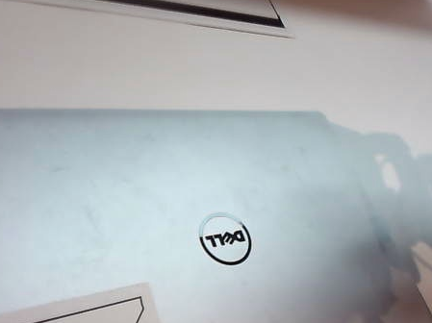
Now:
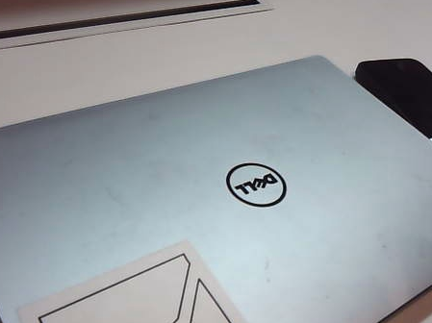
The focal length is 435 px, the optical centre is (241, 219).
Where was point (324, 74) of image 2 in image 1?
[319, 135]
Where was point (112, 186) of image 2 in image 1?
[91, 207]
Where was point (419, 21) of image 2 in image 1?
[419, 95]
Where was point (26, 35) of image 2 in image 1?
out of view
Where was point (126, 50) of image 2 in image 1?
[142, 42]
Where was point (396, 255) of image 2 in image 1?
out of view
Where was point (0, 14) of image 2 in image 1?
out of view
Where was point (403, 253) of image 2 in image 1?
out of view
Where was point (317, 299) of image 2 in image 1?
out of view
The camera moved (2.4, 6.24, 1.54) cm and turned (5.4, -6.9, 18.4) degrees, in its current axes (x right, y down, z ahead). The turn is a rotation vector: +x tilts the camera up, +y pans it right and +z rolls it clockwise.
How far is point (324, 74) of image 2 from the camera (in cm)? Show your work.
Match in image 1: (319, 135)
Lens distortion: small
Corrected for the turn = (319, 135) rotated by (-5.4, 6.9, -18.4) degrees = (347, 146)
Disparity in y = 146 - 74 = 72 px
Pixels from centre = 146 - 219 = -73 px
Depth = (focal length × move down - pixels from centre × move ahead) / disparity = (435 × 6.24 - (-73) × 1.54) / 72 = (2714.4 - (-112.42)) / 72 = 2826.82 / 72 = 39.3 cm
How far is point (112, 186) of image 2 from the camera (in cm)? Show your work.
Match in image 1: (91, 207)
Lens distortion: small
Corrected for the turn = (91, 207) rotated by (-5.4, 6.9, -18.4) degrees = (156, 286)
Disparity in y = 286 - 186 = 100 px
Pixels from centre = 286 - 219 = 67 px
Depth = (focal length × move down - pixels from centre × move ahead) / disparity = (435 × 6.24 - 67 × 1.54) / 100 = (2714.4 - 103.18) / 100 = 2611.22 / 100 = 26.1 cm
